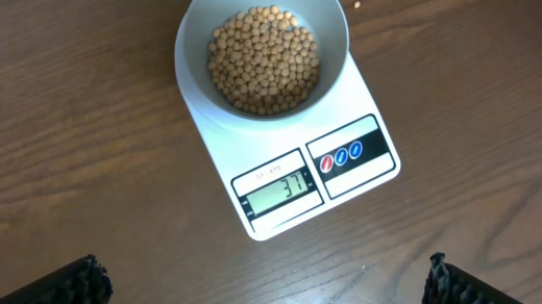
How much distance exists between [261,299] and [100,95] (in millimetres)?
244

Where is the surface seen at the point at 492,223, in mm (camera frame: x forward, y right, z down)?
(319, 211, 68)

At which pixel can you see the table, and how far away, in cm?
[57, 131], 31.6 cm

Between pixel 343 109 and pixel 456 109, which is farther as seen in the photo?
pixel 456 109

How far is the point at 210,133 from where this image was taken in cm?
29.2

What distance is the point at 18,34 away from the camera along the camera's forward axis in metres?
0.325

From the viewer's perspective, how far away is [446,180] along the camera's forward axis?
32.2 cm

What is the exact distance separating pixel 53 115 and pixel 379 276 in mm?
342

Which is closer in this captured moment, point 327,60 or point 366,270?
point 327,60

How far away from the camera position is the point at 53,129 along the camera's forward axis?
316 mm

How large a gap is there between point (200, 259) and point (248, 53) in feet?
0.615

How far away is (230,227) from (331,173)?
0.105m

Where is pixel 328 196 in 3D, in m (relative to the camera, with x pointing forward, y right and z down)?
(0.301, 0.051, 0.040)

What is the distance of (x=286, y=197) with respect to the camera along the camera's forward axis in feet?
0.978

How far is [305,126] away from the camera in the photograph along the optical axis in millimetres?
300

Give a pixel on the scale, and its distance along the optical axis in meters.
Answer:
(292, 154), 0.298 meters

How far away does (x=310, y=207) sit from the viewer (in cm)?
30.0

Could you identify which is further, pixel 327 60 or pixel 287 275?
pixel 287 275

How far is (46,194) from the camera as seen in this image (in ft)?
1.017
